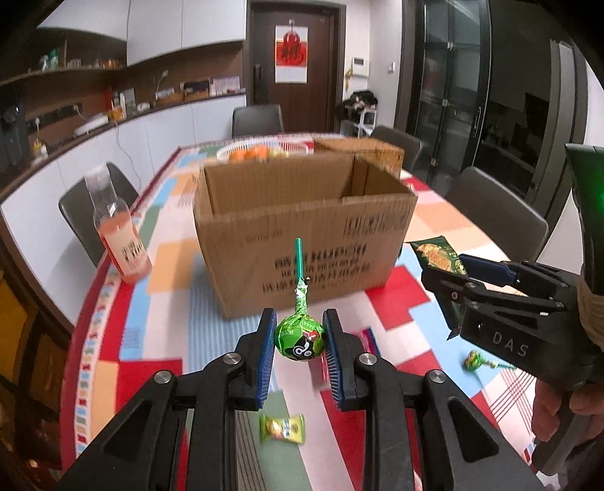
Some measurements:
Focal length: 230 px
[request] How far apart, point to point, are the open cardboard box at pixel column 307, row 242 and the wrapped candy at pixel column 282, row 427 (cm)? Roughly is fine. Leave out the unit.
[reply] 18
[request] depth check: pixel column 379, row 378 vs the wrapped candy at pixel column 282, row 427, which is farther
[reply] wrapped candy at pixel column 282, row 427
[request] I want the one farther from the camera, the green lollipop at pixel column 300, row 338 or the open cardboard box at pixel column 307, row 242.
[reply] open cardboard box
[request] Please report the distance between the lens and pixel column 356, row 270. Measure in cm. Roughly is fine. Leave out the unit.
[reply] 27
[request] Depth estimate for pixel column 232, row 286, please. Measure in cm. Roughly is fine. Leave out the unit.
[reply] 23
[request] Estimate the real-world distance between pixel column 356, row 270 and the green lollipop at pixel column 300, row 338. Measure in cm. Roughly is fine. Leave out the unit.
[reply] 19
